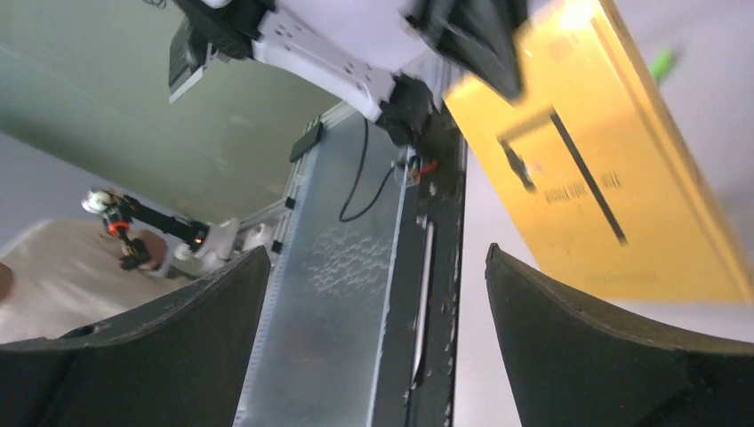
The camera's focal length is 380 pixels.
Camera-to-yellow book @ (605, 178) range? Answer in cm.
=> Approximately 25.7 cm.
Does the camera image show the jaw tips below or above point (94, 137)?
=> The jaw tips appear below point (94, 137) in the camera image.
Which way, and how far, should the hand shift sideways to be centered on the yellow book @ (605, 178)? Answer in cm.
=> Roughly 15.3 cm right for the yellow book @ (605, 178).
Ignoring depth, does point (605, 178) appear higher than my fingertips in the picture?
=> Yes.
